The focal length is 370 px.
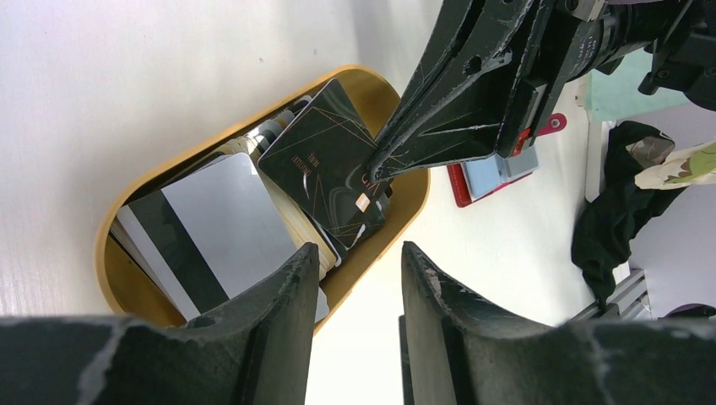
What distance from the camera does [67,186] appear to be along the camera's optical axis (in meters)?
0.156

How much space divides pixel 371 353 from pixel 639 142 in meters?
0.551

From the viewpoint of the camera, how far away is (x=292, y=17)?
0.240 metres

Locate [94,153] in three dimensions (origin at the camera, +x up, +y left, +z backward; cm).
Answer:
(2.3, 12.1, -16.3)

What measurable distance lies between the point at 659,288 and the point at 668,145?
295 millimetres

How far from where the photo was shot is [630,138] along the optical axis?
571mm

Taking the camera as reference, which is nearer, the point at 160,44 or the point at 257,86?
the point at 160,44

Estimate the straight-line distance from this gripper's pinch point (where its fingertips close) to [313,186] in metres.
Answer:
0.052

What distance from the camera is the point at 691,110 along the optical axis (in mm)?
626

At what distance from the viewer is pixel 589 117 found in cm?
59.2

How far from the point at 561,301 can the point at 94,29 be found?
514 mm

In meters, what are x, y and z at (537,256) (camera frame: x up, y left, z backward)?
(-0.061, -0.204, -0.426)

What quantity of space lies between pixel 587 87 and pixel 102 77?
0.491 metres

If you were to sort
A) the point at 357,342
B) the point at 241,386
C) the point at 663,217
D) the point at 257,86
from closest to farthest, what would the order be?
the point at 241,386
the point at 257,86
the point at 357,342
the point at 663,217

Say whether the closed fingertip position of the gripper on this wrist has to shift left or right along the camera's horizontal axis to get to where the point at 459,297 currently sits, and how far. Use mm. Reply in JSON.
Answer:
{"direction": "right", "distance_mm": 25}

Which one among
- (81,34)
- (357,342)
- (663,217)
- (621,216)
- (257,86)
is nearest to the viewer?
(81,34)

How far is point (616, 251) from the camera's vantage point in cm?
52.0

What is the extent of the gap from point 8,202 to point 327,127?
13.6 centimetres

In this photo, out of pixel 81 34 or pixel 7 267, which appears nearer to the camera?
pixel 7 267

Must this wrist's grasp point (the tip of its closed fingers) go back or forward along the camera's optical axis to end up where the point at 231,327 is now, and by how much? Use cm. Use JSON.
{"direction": "back", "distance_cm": 8.2}

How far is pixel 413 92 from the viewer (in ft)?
0.633

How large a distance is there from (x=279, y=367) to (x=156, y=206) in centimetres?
9.6

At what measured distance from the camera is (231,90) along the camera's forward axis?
207mm

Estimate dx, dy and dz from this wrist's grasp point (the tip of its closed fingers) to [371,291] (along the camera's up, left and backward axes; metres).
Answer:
(-0.043, -0.008, -0.109)

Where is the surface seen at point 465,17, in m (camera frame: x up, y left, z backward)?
(0.091, -0.050, -0.176)

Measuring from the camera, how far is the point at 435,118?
0.198m

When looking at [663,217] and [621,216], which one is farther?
[663,217]
